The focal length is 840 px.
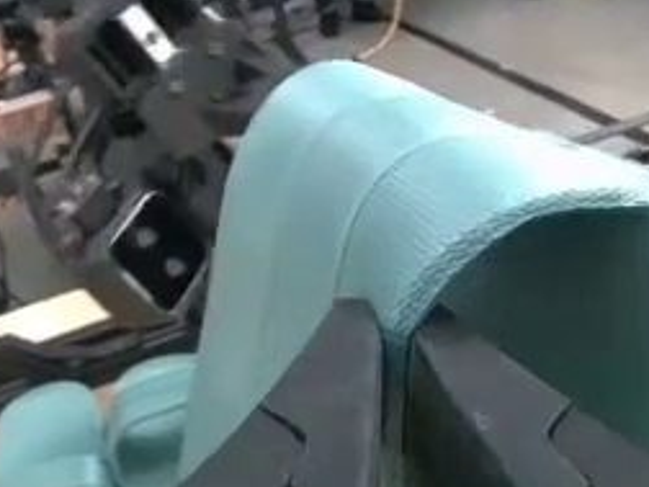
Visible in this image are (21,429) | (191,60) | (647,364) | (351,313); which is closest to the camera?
(351,313)

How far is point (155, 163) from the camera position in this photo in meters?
0.350

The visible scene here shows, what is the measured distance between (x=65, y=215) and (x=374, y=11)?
4.097 m

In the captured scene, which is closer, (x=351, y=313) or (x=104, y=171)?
(x=351, y=313)

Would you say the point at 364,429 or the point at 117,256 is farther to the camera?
the point at 117,256

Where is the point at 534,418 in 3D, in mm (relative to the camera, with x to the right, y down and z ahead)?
(18, 15, 75)

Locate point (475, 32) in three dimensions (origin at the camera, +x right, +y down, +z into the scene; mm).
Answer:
(713, -1002, 3917)

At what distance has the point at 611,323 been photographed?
0.127 metres

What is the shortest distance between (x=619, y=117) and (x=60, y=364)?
2.510 metres

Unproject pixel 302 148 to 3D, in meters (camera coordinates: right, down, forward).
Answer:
(-0.004, -0.017, 0.146)

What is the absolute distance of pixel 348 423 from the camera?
7.3 cm

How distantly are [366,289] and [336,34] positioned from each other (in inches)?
170.25

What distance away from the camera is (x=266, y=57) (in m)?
0.334

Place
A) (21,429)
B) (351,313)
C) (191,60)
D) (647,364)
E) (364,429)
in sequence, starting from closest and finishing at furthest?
(364,429), (351,313), (647,364), (191,60), (21,429)

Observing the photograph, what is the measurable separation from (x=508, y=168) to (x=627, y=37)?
3648 millimetres

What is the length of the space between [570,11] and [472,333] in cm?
407.4

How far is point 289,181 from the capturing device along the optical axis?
0.470 feet

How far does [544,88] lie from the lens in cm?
315.8

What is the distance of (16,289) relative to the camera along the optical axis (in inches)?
74.09

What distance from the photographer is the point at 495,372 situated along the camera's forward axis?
0.084m

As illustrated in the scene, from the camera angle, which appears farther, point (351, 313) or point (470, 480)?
point (351, 313)

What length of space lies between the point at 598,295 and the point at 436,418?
52 millimetres

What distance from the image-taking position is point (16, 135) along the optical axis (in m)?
1.581
